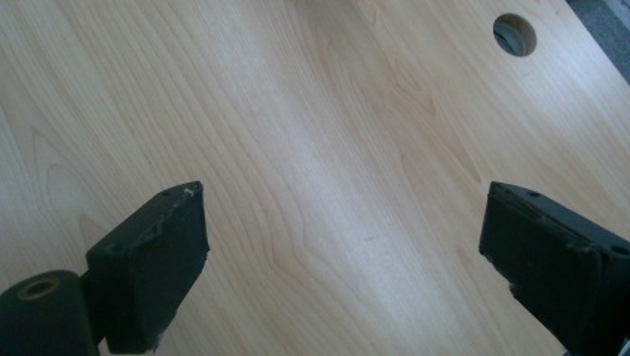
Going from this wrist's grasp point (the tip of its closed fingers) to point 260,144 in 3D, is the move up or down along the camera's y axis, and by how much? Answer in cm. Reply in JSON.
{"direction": "up", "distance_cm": 3.3}

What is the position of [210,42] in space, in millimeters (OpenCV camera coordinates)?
(-86, -112, 266)

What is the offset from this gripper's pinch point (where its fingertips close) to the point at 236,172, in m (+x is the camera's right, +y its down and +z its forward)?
(-0.068, -0.010, 0.137)

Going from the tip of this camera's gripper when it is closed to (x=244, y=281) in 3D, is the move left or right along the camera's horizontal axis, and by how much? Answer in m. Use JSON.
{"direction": "left", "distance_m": 0.060}

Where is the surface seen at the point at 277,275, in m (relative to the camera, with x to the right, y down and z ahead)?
(-0.028, 0.073, 0.240)

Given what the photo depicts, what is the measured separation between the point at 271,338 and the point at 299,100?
186mm

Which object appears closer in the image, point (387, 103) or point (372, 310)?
point (372, 310)

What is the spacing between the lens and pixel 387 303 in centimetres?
24.9

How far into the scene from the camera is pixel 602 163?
310 millimetres

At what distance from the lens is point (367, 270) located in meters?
0.252

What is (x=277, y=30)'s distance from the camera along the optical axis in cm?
27.9

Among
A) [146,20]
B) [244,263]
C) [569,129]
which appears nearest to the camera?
[244,263]

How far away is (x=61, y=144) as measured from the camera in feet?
0.762

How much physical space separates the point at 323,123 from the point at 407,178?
8.5 centimetres

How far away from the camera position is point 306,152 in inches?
10.30

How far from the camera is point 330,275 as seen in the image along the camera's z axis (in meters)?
0.246

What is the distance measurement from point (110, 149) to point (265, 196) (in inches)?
4.68

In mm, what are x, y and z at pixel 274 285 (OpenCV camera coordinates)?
(-30, 80, 238)

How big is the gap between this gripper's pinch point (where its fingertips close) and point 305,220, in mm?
142

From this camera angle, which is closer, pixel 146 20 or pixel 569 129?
pixel 146 20

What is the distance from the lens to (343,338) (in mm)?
239

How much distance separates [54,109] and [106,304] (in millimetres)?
244

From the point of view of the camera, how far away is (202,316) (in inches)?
8.91

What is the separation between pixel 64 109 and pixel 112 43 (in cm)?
6.2

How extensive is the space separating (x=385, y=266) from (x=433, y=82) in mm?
171

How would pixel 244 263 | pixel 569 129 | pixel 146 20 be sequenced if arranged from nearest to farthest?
pixel 244 263
pixel 146 20
pixel 569 129

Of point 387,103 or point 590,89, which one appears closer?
point 387,103
